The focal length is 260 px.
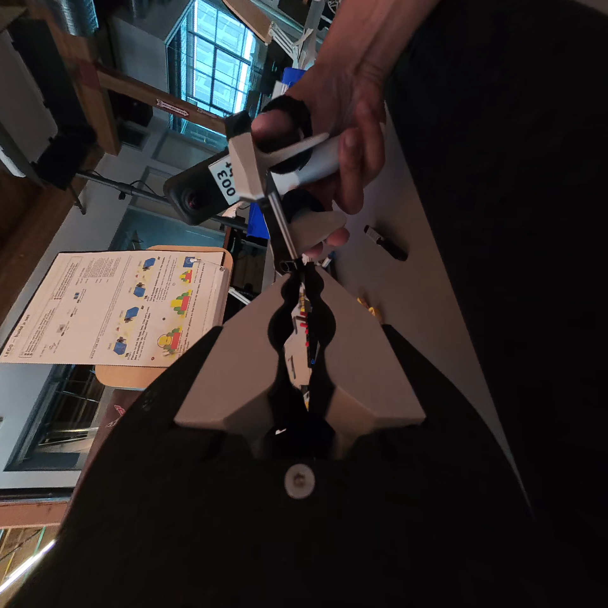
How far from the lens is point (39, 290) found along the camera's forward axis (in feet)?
2.000

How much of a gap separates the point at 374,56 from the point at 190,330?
0.517 meters

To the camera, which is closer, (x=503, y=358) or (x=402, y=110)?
(x=503, y=358)

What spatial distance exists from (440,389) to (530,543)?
0.108 feet

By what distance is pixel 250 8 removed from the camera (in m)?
1.175

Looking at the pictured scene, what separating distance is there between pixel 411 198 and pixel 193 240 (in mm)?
4889

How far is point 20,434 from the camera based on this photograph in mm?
2782

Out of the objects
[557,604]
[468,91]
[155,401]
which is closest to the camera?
[557,604]

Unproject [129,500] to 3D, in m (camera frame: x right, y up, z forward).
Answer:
(-0.034, -0.039, 0.050)

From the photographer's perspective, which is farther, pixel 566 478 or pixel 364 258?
pixel 364 258

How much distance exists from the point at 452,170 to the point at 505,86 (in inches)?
1.61

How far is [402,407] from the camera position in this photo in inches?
2.68

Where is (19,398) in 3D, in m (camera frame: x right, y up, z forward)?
(-3.215, -1.063, 2.879)

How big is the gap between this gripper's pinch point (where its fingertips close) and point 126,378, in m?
0.523

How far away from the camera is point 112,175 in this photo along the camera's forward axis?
4.267 metres

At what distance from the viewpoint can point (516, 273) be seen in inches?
4.30

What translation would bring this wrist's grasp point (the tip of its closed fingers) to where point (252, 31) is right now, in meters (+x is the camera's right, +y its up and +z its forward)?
(-0.224, 1.163, 0.949)

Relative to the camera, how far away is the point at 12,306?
3.095 meters

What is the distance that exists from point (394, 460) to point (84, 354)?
0.669 metres

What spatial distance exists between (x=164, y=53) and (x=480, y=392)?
6.372m

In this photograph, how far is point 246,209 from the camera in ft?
11.694

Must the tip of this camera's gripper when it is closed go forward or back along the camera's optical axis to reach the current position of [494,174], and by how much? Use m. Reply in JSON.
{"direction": "back", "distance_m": 0.025}

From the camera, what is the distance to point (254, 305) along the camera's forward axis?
10.7 cm

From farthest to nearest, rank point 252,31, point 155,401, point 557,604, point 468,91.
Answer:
point 252,31, point 468,91, point 155,401, point 557,604

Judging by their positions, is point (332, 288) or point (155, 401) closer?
point (155, 401)

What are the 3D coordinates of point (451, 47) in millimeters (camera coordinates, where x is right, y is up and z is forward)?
(101, 176, 175)

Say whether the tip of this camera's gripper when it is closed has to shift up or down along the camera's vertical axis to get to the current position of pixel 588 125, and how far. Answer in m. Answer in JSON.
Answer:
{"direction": "up", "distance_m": 0.051}
